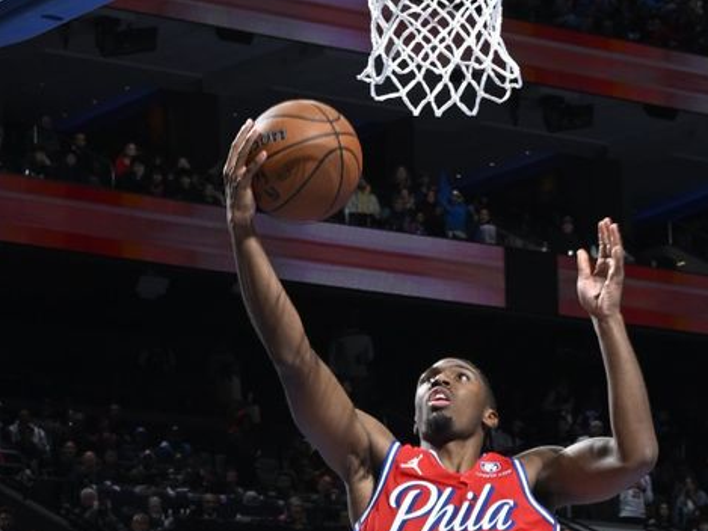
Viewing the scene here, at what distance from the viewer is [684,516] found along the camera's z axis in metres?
23.0

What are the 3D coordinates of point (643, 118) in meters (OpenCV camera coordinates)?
(3.83, -1.95, 27.79)

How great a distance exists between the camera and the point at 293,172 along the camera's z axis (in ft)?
18.7

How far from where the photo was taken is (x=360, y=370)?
2436 cm

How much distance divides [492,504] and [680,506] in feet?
59.4

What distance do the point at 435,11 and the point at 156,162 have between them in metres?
13.2

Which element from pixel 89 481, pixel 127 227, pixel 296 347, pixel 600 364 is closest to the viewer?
pixel 296 347

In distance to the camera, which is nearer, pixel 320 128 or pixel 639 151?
pixel 320 128

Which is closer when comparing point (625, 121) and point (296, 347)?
point (296, 347)

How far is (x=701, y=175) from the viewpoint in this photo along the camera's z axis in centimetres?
3020

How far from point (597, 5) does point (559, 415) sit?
16.6 feet

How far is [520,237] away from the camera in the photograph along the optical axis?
25731 millimetres

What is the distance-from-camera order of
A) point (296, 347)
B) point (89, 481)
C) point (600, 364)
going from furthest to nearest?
1. point (600, 364)
2. point (89, 481)
3. point (296, 347)

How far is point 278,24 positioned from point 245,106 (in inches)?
126

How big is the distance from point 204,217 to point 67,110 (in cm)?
480

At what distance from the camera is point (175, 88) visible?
26351 mm

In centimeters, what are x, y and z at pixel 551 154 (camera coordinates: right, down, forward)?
(276, -155, 2937)

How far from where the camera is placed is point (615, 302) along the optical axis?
5.31 meters

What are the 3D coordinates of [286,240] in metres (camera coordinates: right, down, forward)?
(-0.77, -0.28, 23.92)

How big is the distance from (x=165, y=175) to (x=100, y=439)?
4522 mm

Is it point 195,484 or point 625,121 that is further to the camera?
point 625,121

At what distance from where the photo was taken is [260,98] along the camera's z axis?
26984mm

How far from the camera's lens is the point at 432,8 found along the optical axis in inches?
410
